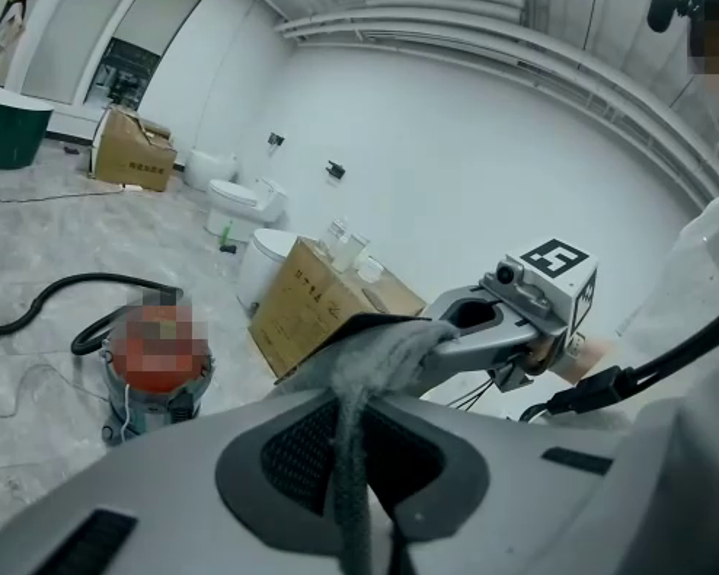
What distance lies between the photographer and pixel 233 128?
8.342 feet

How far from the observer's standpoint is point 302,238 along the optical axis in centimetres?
100.3

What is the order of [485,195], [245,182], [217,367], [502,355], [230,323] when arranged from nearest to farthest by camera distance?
[502,355], [217,367], [230,323], [485,195], [245,182]

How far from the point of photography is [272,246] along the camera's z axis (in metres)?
1.160

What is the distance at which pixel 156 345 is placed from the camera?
1.286ft

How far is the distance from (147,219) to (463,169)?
249.6cm

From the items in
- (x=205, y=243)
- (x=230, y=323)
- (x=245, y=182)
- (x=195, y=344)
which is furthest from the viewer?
(x=245, y=182)

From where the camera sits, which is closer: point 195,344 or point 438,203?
point 195,344

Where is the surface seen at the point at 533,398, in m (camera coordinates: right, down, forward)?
(1.127, 0.713, 1.143)

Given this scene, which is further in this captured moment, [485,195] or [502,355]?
[485,195]

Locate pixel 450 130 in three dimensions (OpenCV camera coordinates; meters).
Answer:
(0.728, -1.216, 1.432)

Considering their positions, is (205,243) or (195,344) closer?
(195,344)

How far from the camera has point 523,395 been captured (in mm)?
1177

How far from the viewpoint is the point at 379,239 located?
68.36 inches

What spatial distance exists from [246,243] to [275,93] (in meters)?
2.410

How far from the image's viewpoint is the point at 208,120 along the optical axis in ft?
7.273

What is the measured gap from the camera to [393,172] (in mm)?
1663

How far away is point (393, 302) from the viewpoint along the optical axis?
1.081 metres

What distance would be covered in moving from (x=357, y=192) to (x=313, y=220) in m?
0.517

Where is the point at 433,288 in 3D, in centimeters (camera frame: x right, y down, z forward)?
(52.8, 1.2, 154.4)

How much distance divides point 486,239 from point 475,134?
0.817 metres

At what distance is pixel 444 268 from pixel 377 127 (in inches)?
54.83

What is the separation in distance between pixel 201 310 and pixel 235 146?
3052 millimetres
